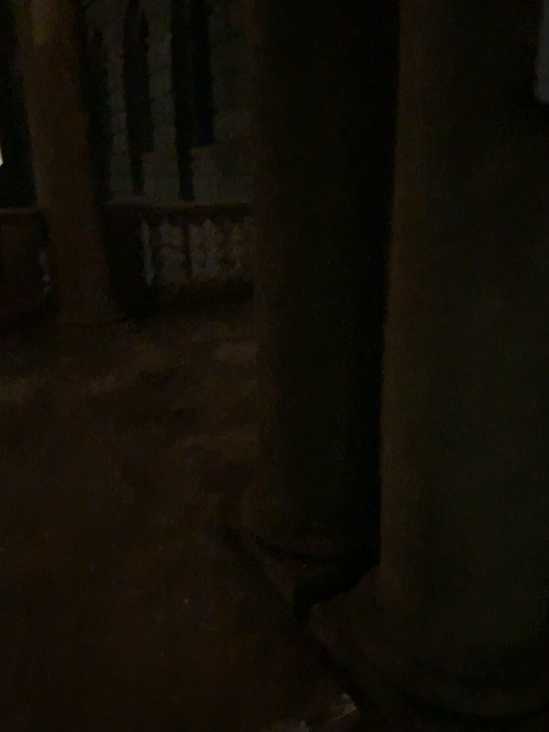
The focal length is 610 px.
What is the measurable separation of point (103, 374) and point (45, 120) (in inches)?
77.9

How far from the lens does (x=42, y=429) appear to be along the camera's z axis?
331 cm

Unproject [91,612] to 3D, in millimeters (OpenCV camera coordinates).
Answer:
(-568, 793, 1890)

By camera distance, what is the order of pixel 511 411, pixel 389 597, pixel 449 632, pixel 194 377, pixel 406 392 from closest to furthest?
1. pixel 511 411
2. pixel 406 392
3. pixel 449 632
4. pixel 389 597
5. pixel 194 377

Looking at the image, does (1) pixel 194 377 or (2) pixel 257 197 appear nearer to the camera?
(2) pixel 257 197

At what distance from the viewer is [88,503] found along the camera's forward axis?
8.29 ft

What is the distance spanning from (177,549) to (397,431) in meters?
1.18

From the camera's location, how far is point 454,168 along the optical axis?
1.12 m

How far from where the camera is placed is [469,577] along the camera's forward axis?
4.37ft

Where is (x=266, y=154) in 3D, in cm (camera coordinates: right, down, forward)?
(-2, -57, 168)

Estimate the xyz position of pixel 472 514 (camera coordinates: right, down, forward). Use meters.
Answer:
(0.42, 0.33, 1.29)

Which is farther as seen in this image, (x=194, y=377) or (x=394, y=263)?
(x=194, y=377)

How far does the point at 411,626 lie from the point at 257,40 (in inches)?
60.8

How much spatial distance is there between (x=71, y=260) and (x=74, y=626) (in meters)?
3.55

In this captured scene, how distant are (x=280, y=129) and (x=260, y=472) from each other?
107 centimetres

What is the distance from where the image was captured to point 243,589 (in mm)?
1992

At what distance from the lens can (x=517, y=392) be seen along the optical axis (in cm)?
119

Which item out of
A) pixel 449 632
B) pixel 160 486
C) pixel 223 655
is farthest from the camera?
pixel 160 486

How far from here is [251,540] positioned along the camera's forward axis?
205 centimetres

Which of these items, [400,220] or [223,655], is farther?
[223,655]

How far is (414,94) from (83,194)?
13.4 feet

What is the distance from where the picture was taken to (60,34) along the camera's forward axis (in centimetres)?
441

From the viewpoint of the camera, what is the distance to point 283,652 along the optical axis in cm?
174
